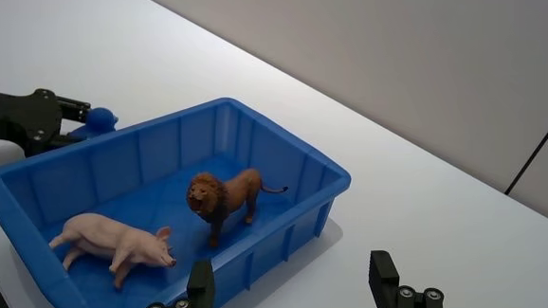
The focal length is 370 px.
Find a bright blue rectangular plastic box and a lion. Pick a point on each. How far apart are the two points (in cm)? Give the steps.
Bright blue rectangular plastic box: pixel (129, 174), depth ≈ 36.4 cm
Lion: pixel (211, 198), depth ≈ 29.9 cm
Offset across the image ≈ 9.5 cm
Depth offset = 36.4 - 29.9 = 6.5 cm
Distance = sqrt(offset across the image^2 + depth offset^2) = sqrt(9.5^2 + 6.5^2) = 11.5 cm
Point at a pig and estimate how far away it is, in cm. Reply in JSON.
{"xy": [100, 236], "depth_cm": 28.9}
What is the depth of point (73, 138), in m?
0.375
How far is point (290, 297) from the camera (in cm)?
31.6
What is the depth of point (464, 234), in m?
0.412
